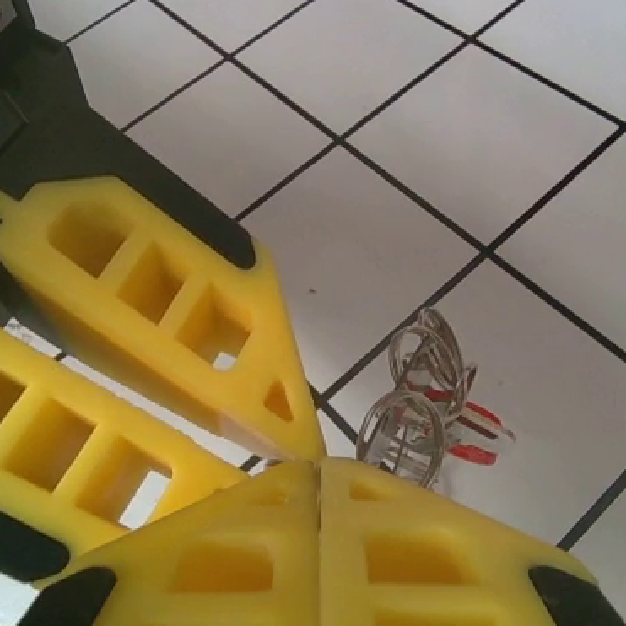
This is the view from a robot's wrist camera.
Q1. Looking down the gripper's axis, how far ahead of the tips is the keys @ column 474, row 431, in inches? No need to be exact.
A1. 5 inches

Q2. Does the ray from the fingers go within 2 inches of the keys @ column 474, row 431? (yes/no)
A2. no

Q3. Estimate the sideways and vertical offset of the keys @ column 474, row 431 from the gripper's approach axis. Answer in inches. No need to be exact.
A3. 2 inches right, then 4 inches down

